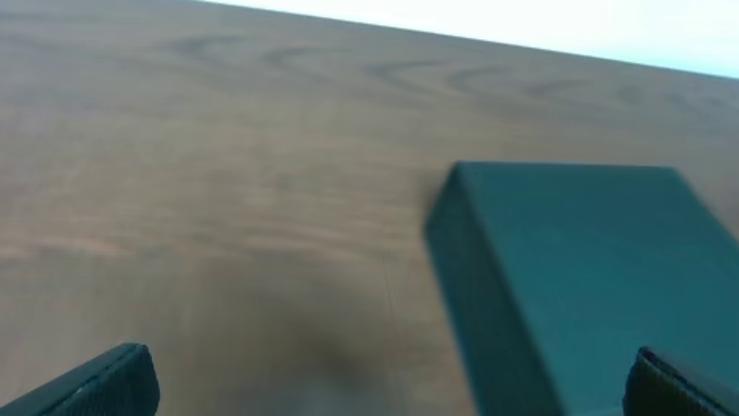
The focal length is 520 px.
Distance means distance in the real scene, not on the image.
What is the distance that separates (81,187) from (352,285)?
20.7 cm

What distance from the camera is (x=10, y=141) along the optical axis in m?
0.39

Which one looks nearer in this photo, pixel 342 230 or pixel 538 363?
pixel 538 363

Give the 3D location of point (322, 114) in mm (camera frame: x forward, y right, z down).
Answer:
(489, -45, -89)

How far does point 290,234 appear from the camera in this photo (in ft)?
1.28

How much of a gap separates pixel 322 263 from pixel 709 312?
0.839 feet

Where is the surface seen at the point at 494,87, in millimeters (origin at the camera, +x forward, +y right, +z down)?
(594, 147, -141)

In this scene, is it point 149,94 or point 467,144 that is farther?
point 467,144

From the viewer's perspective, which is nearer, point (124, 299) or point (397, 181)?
point (124, 299)

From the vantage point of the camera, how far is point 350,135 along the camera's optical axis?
18.87 inches

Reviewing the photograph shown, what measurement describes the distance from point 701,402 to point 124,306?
1.062 feet

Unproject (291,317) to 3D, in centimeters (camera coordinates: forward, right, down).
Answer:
(34.6, -5.1, 7.2)

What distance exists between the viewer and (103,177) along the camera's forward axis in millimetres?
385

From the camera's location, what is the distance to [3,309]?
30.8cm

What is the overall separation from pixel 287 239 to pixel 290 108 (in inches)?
6.05

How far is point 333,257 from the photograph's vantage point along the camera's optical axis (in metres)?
0.38

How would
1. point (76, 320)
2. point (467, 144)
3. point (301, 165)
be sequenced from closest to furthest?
point (76, 320)
point (301, 165)
point (467, 144)

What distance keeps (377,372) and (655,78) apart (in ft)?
2.05

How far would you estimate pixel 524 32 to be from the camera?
66.9cm

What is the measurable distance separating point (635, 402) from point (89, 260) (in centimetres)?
33.8

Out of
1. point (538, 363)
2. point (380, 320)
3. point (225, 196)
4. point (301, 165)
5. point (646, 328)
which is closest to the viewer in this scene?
point (538, 363)

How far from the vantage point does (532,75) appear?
63.4cm

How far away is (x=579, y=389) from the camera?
0.26 m
